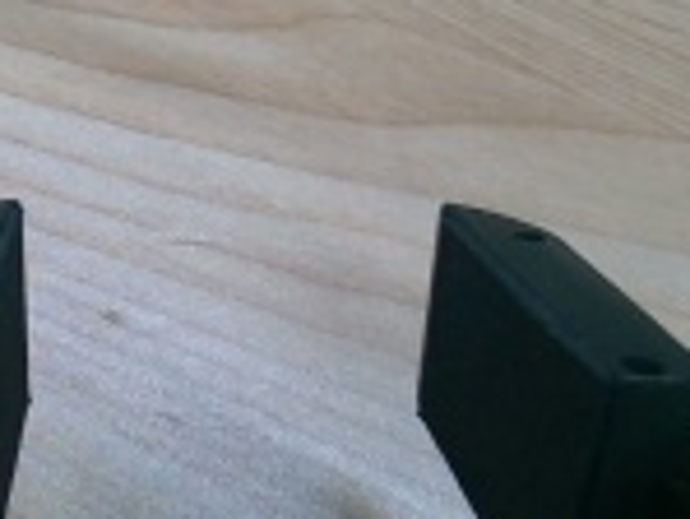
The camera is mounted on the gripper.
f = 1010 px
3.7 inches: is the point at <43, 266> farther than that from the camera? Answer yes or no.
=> Yes.
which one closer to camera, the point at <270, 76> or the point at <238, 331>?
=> The point at <238, 331>.
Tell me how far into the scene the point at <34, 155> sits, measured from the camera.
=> 5.7 inches.
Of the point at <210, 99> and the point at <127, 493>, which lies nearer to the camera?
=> The point at <127, 493>.
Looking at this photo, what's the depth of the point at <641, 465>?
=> 3.1 inches.
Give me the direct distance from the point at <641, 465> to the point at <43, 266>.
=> 3.4 inches.
